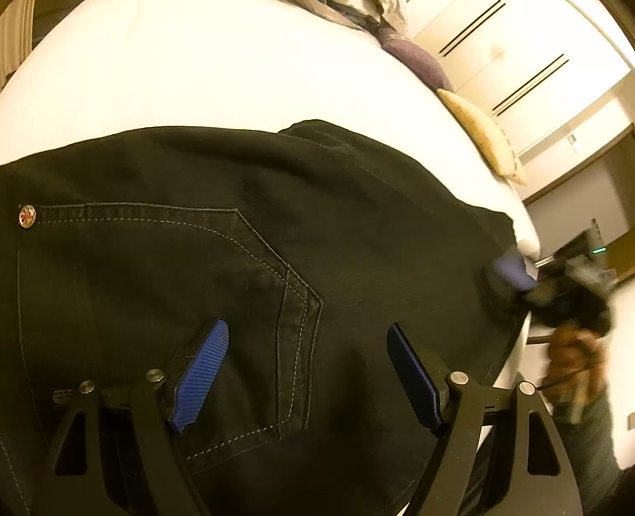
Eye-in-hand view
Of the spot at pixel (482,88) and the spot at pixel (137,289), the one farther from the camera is the spot at pixel (482,88).
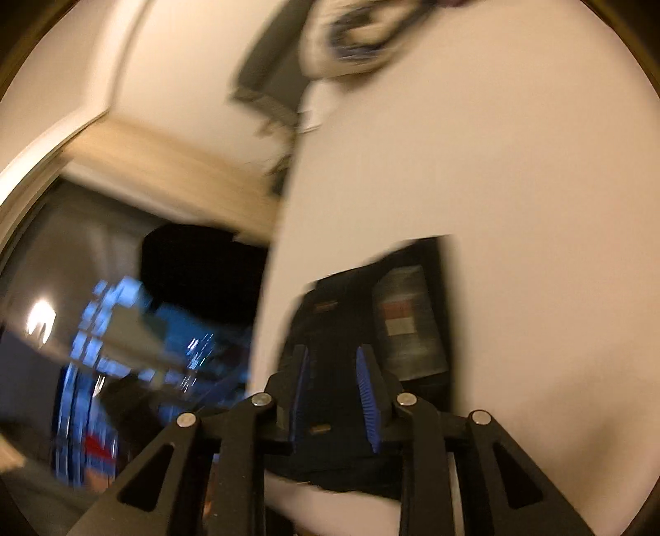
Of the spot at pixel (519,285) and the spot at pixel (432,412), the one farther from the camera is the spot at pixel (519,285).
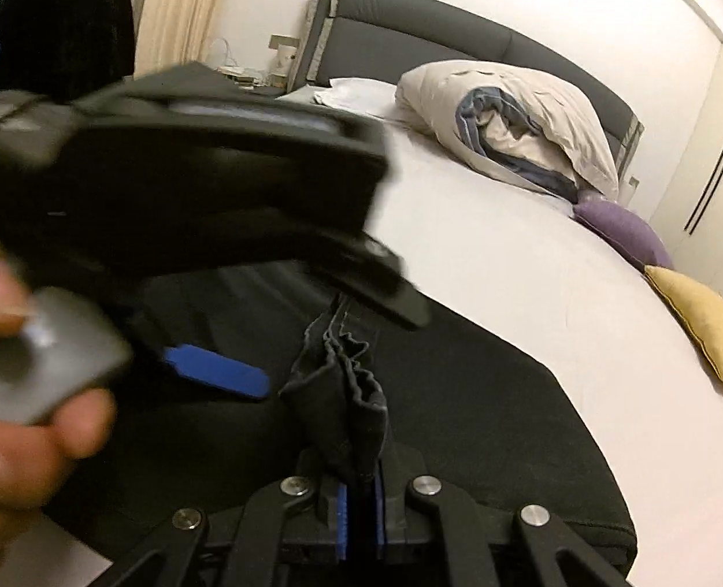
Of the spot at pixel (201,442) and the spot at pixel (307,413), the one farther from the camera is the spot at pixel (201,442).
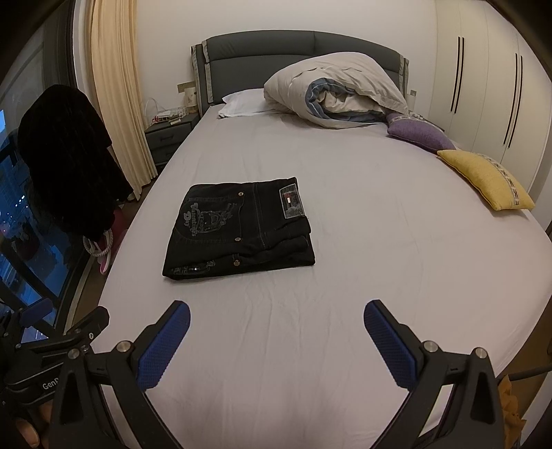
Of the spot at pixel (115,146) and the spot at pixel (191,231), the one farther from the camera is the spot at pixel (115,146).
